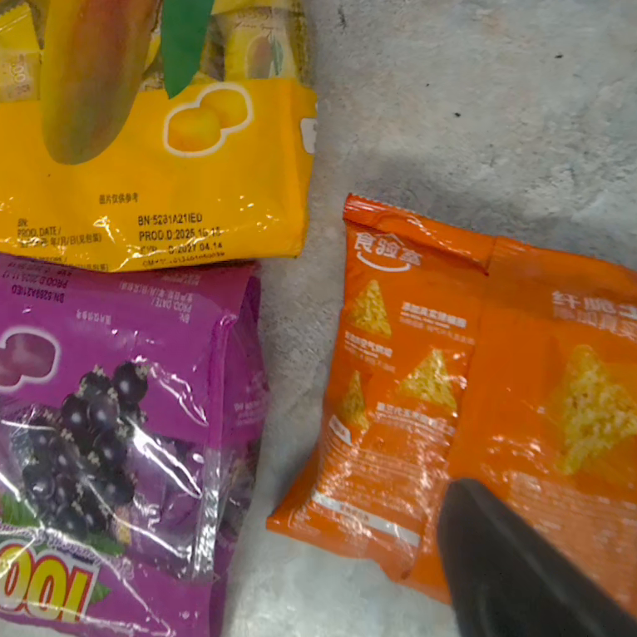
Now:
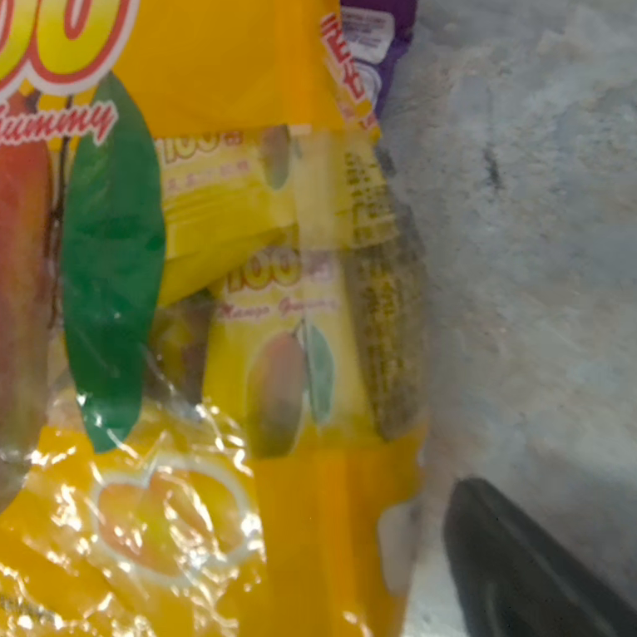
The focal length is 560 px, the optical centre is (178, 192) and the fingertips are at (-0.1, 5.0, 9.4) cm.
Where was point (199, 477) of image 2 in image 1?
[227, 91]
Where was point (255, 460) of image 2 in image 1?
[251, 86]
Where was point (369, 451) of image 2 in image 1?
[299, 88]
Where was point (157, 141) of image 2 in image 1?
out of view
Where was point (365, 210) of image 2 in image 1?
out of view
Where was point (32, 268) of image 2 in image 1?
[146, 0]
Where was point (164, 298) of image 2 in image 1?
[214, 9]
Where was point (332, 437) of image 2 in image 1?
[283, 78]
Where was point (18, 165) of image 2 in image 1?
out of view
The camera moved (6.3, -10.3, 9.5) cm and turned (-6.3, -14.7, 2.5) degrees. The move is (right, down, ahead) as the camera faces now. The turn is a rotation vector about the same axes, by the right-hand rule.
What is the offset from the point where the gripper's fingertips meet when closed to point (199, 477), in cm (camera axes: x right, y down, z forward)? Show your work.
Same point in image 1: (227, 91)
Lens distortion: small
Without the rotation = (227, 91) rotated by (6.3, 14.7, -2.5) degrees = (376, 12)
Disparity in y = 12 - 477 = -465 px
Pixels from centre = 12 - 192 = -180 px
Depth = (focal length * move down - pixels from centre * move ahead) / disparity = (560 * (-10.3) - (-180) * 9.5) / (-465) = (-5768 - (-1710)) / (-465) = -4058 / (-465) = 8.7 cm
Right of the camera ~ 0.3 cm
Down from the camera ~ 4.2 cm
Offset = (right, down, depth) - fingertips = (0.3, 4.2, 8.7) - (-0.1, 5.0, 9.4) = (0.4, -0.8, -0.7) cm
Between the fingers? maybe
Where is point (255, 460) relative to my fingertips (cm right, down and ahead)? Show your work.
Same point in image 1: (251, 86)
Lens distortion: small
Without the rotation = (251, 86) rotated by (6.3, 14.7, -2.5) degrees = (404, 3)
Disparity in y = 3 - 460 = -457 px
Pixels from centre = 3 - 192 = -189 px
Depth = (focal length * move down - pixels from centre * move ahead) / disparity = (560 * (-10.3) - (-189) * 9.5) / (-457) = (-5768 - (-1795.5)) / (-457) = -3972.5 / (-457) = 8.7 cm
Right of the camera ~ 1.2 cm
Down from the camera ~ 3.9 cm
Offset = (right, down, depth) - fingertips = (1.2, 3.9, 8.7) - (-0.1, 5.0, 9.4) = (1.3, -1.1, -0.7) cm
Between the fingers? maybe
